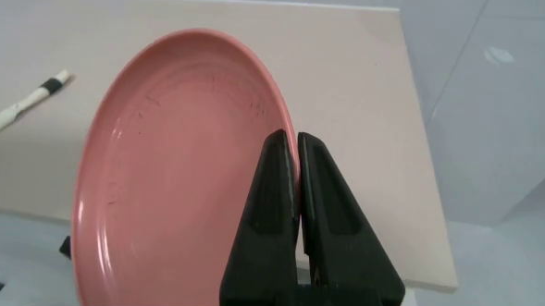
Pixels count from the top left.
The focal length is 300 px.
Q: Need the closer of the surface at 420,42 and the surface at 427,171 to the camera.
A: The surface at 427,171
Q: What depth does the camera see the surface at 526,79 at?
A: About 722 mm
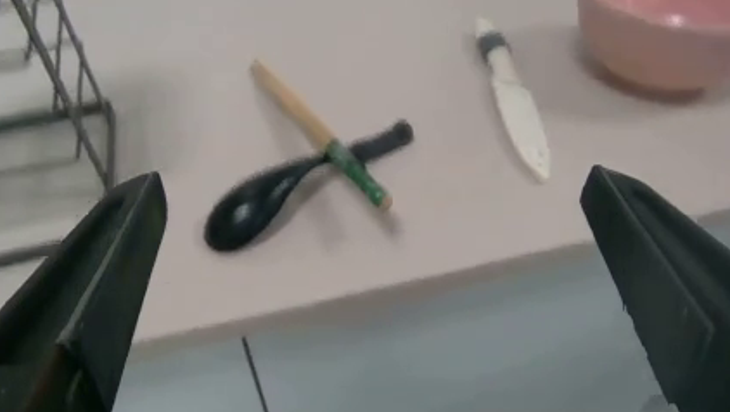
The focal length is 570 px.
Q: Need the closer of the surface at 336,215 and the surface at 111,243 to the camera.
A: The surface at 111,243
Q: What depth does the camera see the surface at 457,400 at?
A: About 498 mm
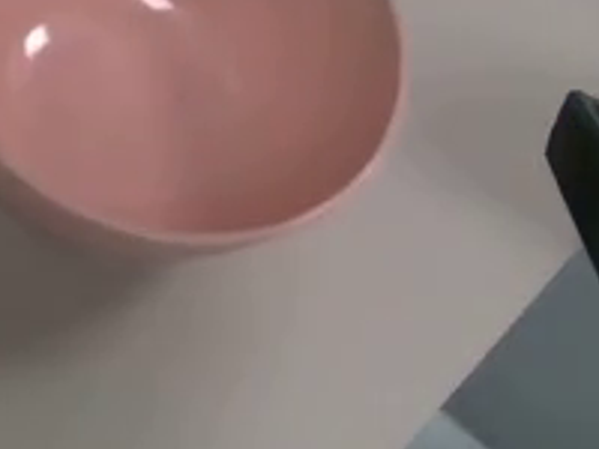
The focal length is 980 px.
Q: What depth does the camera see the surface at 100,297 at?
A: About 325 mm
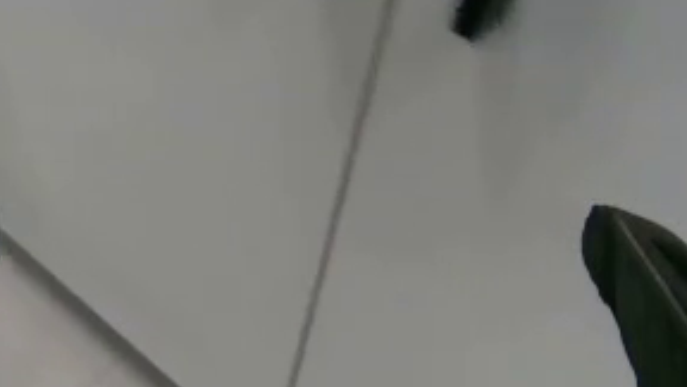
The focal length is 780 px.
Q: What depth does the camera see the surface at 685,326 at?
A: About 106 mm
